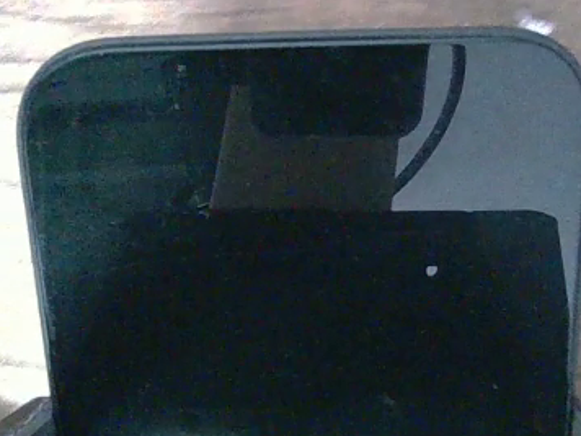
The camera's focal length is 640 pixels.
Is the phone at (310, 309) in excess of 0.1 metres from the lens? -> no
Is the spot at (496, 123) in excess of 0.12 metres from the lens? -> no
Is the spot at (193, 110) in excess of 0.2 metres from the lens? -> no
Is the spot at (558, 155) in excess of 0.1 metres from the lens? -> no
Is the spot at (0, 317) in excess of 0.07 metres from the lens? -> yes
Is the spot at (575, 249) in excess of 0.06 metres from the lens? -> yes
